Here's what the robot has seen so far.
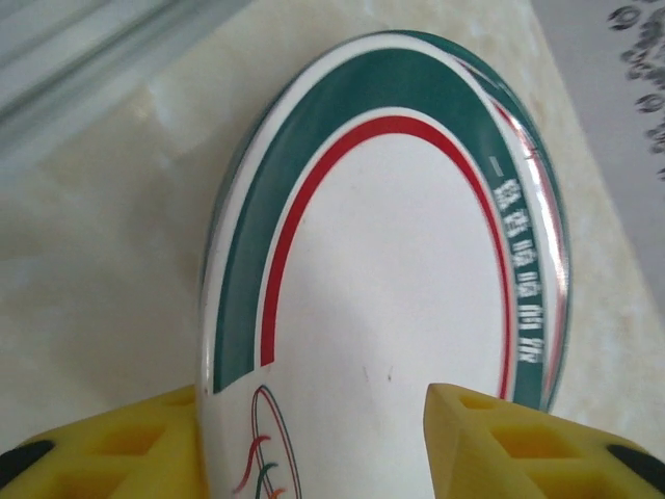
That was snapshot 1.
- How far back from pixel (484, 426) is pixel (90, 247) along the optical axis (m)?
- 0.049 metres
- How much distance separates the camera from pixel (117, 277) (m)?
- 0.123 metres
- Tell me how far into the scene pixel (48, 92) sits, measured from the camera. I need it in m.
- 0.114 metres
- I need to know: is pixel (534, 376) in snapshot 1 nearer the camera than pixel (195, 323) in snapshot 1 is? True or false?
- false
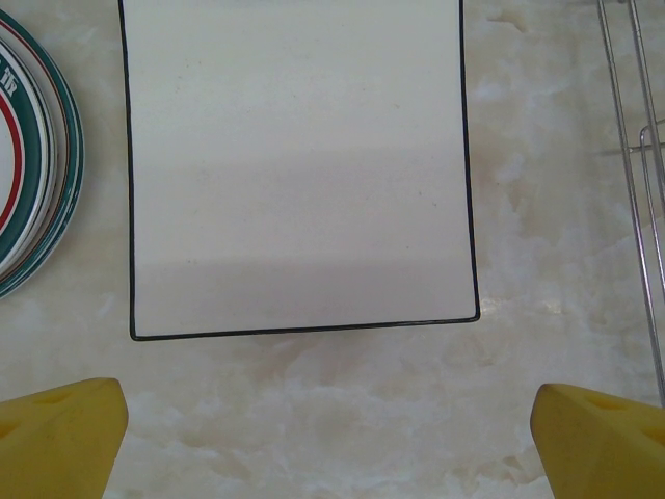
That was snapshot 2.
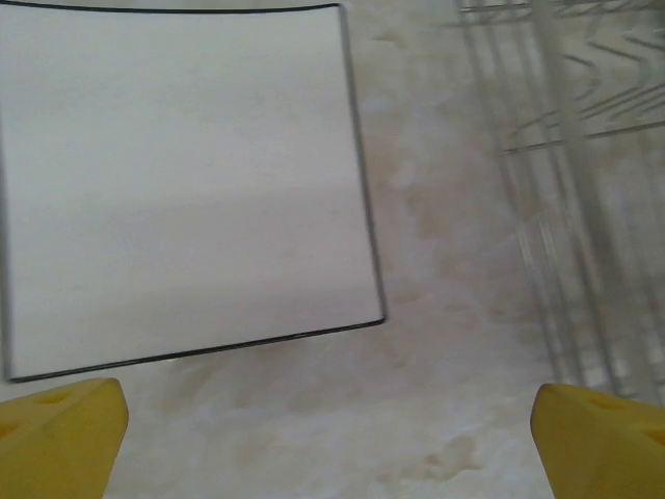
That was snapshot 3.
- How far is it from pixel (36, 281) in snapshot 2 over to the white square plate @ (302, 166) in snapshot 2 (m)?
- 0.188 metres
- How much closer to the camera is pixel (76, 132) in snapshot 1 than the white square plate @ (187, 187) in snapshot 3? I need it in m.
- 0.146 metres
